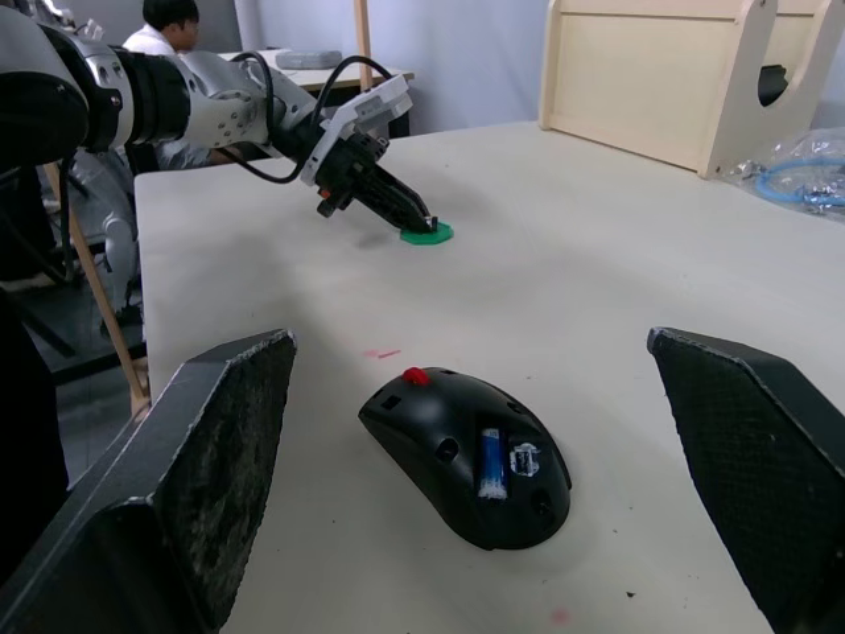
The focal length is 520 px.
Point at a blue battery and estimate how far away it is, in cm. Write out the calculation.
Position in the image: (491, 462)
Edge pixels: (492, 428), (492, 498)
Size in the image = 498 − 428 = 70 px
True size ≈ 3.0 cm
Distance from the camera = focal length × true size / size in the image = 520 × 3.0 / 70 = 22.3 cm
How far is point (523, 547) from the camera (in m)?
0.198
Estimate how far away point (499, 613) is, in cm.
18.1
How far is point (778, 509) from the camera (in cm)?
6.7
